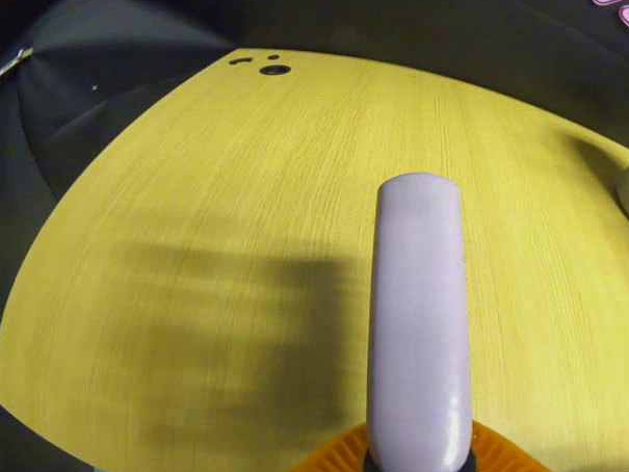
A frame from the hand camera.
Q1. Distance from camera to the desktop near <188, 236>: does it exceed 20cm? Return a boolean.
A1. true

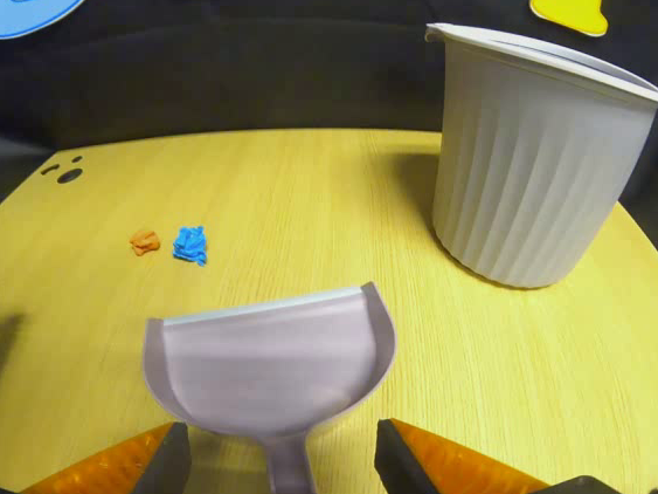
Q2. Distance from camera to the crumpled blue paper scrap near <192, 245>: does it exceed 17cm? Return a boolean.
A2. true

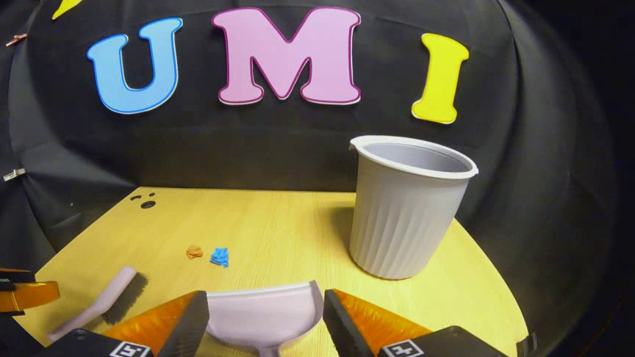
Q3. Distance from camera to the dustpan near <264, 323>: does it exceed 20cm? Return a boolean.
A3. true

